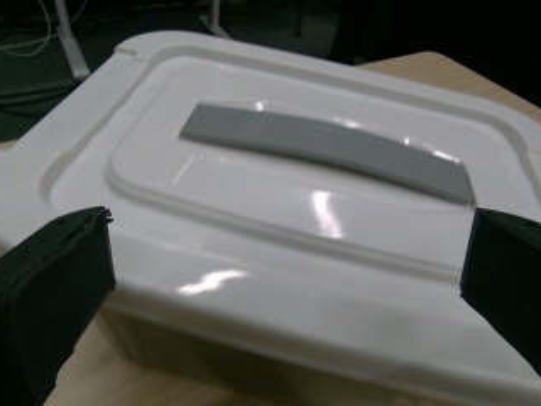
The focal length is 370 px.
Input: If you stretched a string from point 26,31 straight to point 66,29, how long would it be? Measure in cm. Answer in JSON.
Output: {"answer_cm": 25.9}
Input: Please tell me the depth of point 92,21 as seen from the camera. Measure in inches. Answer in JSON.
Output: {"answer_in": 72.5}
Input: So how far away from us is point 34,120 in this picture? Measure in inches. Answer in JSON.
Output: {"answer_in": 49.2}
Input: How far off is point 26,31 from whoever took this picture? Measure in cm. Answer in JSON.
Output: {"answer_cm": 165.4}
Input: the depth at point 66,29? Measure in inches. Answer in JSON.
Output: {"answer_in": 61.9}
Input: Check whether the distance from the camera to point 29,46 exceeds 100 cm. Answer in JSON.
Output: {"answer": true}
